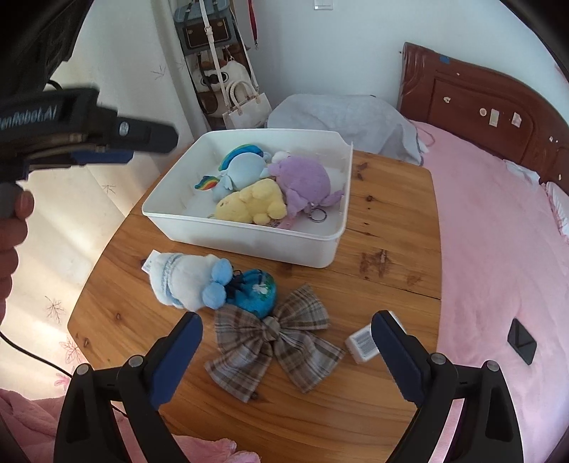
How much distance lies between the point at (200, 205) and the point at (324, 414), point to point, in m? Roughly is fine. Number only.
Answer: 0.39
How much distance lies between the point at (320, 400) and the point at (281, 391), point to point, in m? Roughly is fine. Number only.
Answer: 0.05
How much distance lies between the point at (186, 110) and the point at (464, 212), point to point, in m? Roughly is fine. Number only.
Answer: 0.88
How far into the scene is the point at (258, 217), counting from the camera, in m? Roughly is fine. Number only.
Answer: 0.31
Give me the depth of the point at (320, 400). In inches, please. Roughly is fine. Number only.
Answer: 8
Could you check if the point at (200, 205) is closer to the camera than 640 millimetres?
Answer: Yes
